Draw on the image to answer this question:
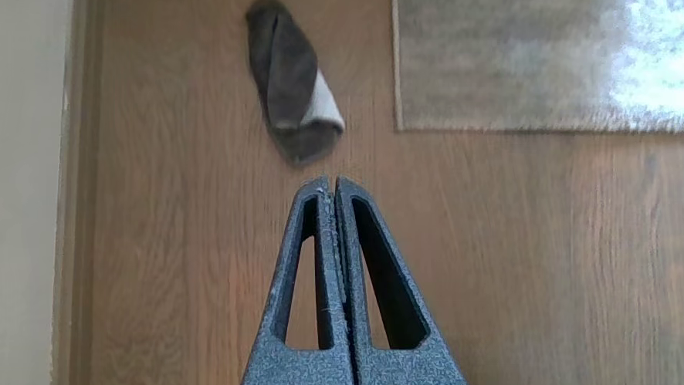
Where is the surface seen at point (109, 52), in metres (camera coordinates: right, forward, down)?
(-0.319, 0.669, -0.193)

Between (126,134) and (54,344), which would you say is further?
(126,134)

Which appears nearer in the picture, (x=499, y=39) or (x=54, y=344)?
(x=54, y=344)

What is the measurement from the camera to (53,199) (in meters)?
0.539

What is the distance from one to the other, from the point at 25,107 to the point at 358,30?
1.415ft

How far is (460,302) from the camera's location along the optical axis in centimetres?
66.9

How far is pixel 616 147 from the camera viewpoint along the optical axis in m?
0.724

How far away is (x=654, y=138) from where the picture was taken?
73.0 cm

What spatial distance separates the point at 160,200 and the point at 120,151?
8.7cm

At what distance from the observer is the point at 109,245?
625 mm

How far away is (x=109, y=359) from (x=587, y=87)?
0.728m

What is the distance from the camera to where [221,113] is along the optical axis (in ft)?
2.210

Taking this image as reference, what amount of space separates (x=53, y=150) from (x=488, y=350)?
58.7cm

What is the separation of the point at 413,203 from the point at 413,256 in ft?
0.232

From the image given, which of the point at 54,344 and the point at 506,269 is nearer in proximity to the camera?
the point at 54,344

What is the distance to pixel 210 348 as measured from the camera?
62.3cm

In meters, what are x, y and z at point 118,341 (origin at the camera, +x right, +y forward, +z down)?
(-0.287, 0.608, 0.191)

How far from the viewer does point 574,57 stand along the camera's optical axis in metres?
0.728

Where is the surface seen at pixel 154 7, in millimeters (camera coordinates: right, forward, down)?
(-261, 685, -256)

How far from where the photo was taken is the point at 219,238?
0.647 meters

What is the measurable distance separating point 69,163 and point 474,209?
1.697 ft
